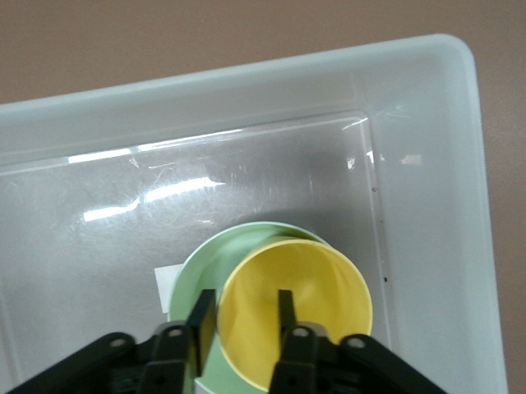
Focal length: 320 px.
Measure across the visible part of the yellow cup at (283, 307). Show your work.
Actual span ≈ 8.0 cm
Endpoints: (221, 342), (356, 267)
Span in pixels = sqrt((356 - 221)^2 + (342 - 267)^2) = 154 px
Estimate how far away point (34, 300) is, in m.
0.236
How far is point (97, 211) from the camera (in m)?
0.233
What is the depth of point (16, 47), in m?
0.225
